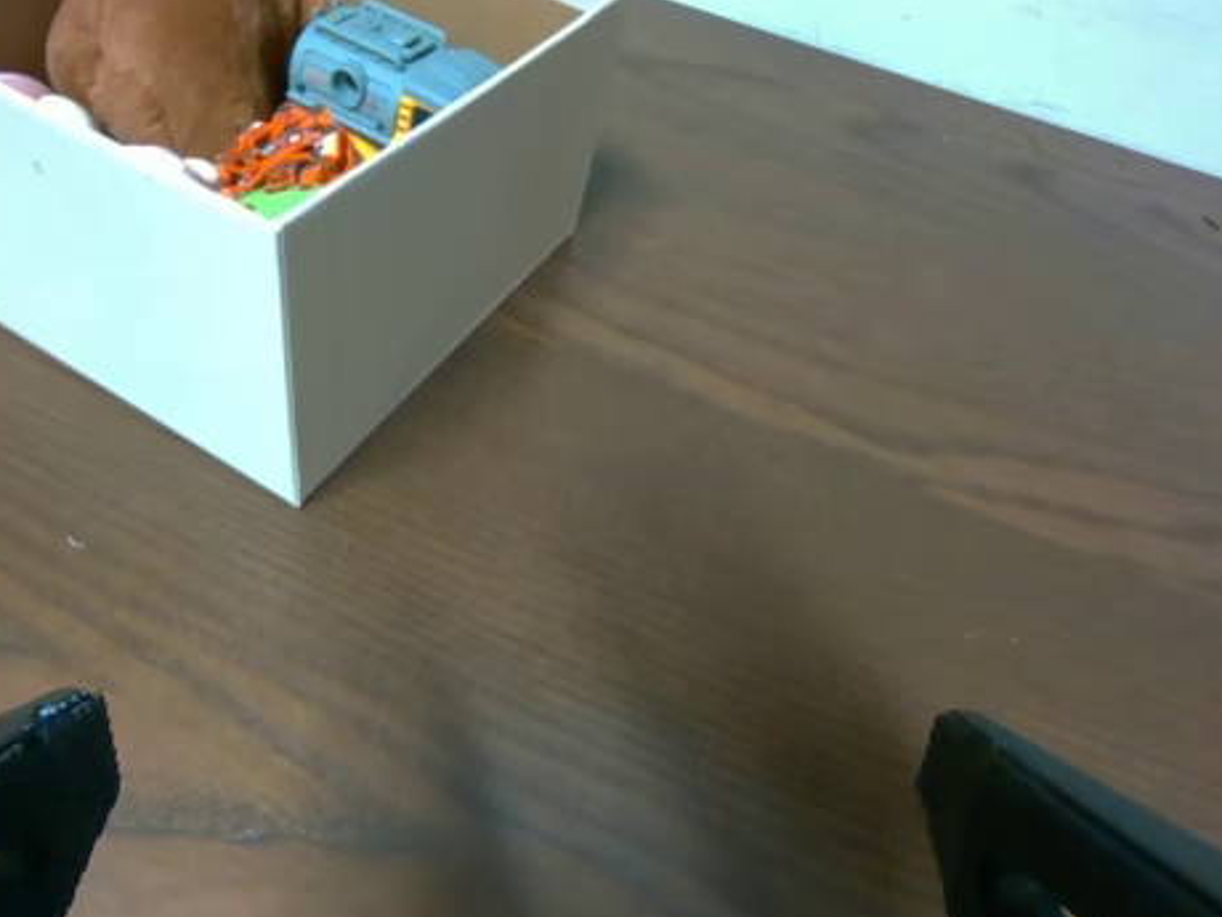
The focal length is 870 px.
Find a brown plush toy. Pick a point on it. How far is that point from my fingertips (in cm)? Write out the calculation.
Where the fingertips would meet: pixel (508, 770), depth ≈ 9.5 cm
Brown plush toy: pixel (166, 46), depth ≈ 28.9 cm
Ahead = object depth - fingertip depth = 28.9 - 9.5 = 19.4 cm
Right of the fingertips ≈ -11.6 cm
Down from the fingertips ≈ -17.2 cm
Distance = sqrt(ahead^2 + right^2 + down^2) = sqrt(19.4^2 + (-11.6)^2 + (-17.2)^2) = 28.4 cm
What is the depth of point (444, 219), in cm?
25.2
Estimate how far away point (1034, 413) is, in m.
0.34
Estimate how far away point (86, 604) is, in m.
0.23
